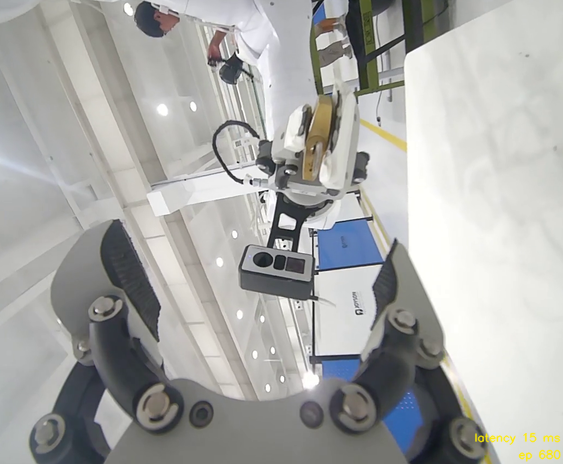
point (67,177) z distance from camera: 3.18 m.
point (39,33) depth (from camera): 2.76 m.
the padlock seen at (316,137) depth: 0.15 m.
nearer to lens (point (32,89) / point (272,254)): Point (272,254).
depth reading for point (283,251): 0.24 m.
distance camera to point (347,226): 4.76 m.
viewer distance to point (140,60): 3.88 m.
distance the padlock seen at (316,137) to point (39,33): 4.66 m.
